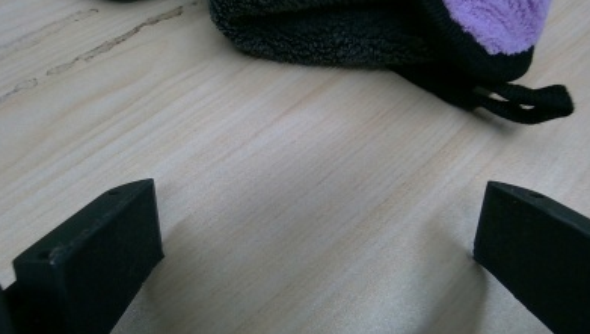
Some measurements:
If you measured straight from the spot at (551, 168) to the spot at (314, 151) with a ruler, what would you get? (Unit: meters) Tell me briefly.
The 3D distance between the spot at (551, 168) and the spot at (314, 151) comes to 0.08 m.

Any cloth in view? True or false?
true

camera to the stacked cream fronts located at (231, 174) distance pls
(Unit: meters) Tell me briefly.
This photo doesn't show any stacked cream fronts.

